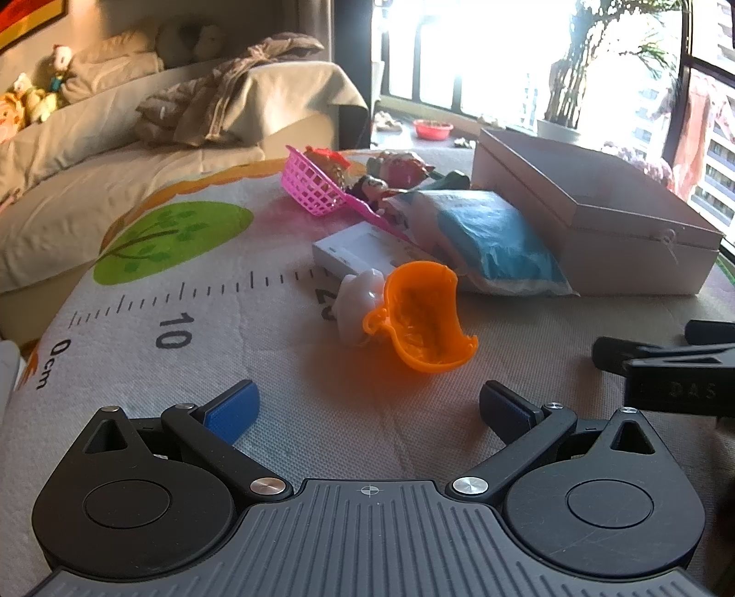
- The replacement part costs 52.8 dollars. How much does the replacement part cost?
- 52.8 dollars
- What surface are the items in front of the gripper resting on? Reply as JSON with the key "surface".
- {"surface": "light-coloured mat with printed ruler markings"}
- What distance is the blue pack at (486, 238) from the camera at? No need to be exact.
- Approximately 0.18 m.
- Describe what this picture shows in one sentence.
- A robot gripper faces an assortment of household items and toys in a bright room with large windows.
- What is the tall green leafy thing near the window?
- It is a potted plant.
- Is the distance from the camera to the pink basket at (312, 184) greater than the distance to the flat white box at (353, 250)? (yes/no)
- yes
